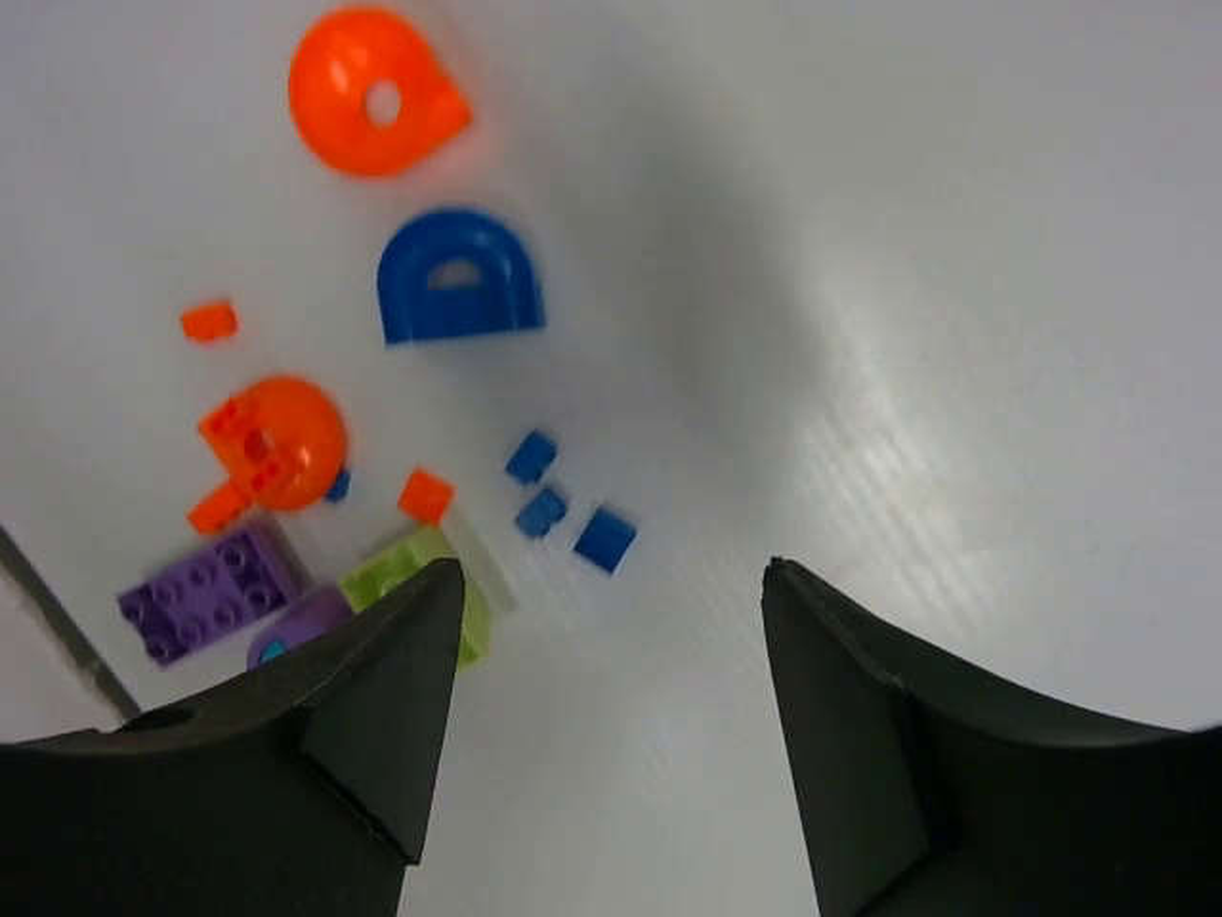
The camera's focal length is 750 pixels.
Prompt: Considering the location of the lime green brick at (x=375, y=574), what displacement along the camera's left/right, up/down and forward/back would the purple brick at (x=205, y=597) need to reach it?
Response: 6.4 cm to the right, 1.0 cm up, 1.3 cm back

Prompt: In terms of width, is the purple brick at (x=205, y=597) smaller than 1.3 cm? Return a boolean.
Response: false

